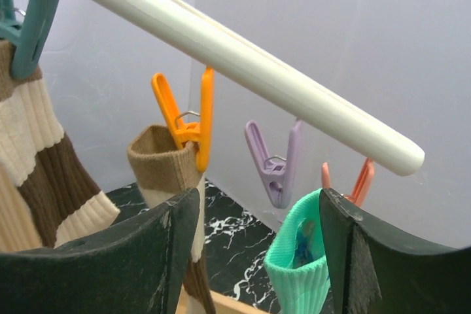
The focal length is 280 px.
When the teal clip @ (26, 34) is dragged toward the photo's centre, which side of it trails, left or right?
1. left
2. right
1
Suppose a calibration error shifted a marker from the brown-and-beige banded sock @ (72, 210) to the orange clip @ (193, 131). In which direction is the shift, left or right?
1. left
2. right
2
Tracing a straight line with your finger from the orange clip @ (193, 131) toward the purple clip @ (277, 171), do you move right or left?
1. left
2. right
2
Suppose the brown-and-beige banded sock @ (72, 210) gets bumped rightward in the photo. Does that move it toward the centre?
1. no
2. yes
2
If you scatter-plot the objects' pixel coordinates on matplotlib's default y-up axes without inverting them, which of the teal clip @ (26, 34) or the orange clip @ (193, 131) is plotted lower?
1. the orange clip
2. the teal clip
2
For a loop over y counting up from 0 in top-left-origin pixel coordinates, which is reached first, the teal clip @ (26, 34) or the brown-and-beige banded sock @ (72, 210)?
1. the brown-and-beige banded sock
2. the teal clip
2
